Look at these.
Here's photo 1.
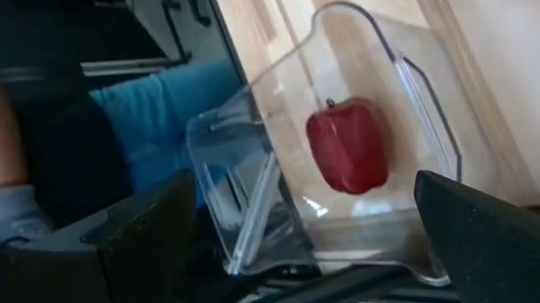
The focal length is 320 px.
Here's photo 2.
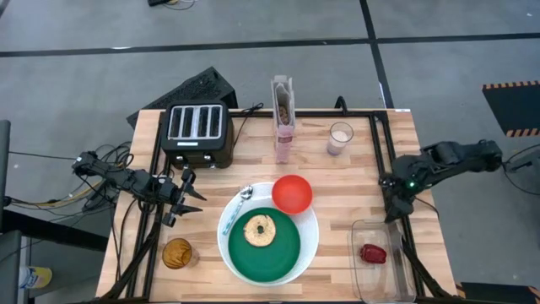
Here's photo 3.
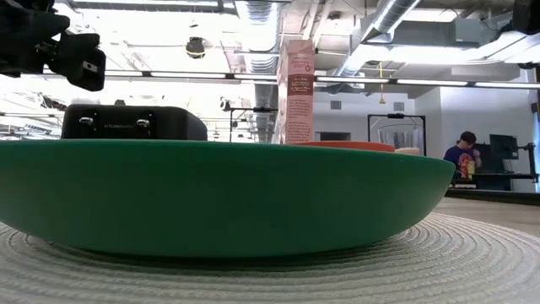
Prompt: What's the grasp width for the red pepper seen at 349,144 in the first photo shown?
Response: 63 millimetres

